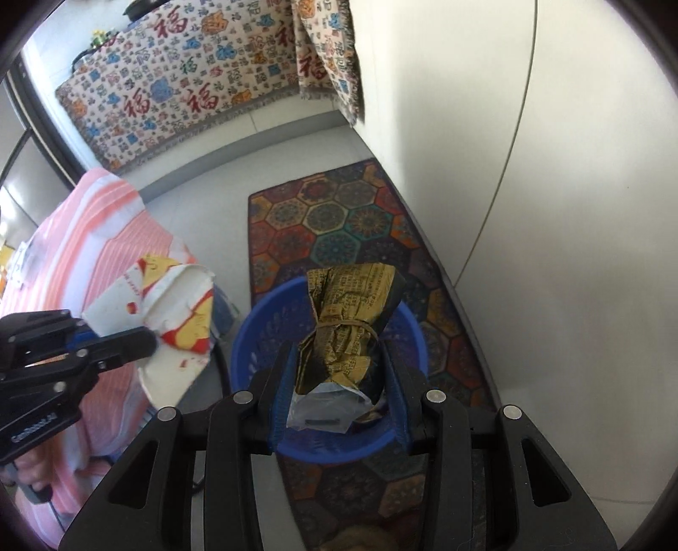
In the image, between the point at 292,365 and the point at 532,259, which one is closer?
the point at 292,365

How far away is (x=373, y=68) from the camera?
447mm

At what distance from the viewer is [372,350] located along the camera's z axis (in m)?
0.116

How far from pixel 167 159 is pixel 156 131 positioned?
15.5 centimetres

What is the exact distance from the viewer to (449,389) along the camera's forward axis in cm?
48.5

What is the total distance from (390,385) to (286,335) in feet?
1.191

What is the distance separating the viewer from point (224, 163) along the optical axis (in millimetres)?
1008

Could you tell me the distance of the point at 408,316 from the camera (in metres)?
0.325

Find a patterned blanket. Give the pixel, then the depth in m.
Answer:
(191, 85), 0.625 m

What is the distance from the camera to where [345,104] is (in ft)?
2.249

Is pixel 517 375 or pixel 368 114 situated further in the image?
pixel 368 114

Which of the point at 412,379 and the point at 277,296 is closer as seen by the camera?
the point at 412,379

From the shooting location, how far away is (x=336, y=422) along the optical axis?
11.7 centimetres

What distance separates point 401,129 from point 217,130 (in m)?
0.773

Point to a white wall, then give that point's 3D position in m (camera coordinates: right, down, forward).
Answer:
(530,170), at (0.197, -0.113, 0.193)

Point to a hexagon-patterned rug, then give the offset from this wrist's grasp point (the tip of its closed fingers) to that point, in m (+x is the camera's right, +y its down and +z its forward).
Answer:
(339, 221), offset (0.010, -0.213, 0.621)

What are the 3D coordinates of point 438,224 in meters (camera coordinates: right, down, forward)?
(0.201, -0.112, 0.476)

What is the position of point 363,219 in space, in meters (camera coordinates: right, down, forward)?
(0.080, -0.179, 0.739)

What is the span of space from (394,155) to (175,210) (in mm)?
904

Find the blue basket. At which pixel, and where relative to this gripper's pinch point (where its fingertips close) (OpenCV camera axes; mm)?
(263, 331), offset (-111, 39, 251)

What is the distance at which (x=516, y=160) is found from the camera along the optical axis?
0.207 m
